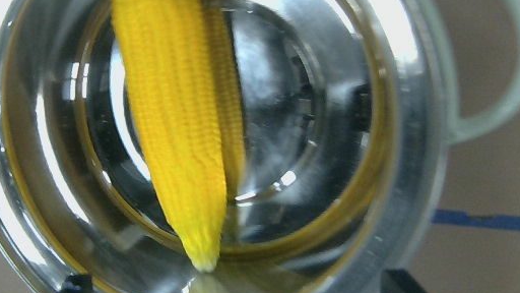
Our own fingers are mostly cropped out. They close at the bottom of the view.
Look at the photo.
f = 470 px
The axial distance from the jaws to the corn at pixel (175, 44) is 11.4 centimeters.
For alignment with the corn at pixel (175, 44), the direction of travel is left.
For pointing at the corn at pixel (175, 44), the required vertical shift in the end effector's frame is up.
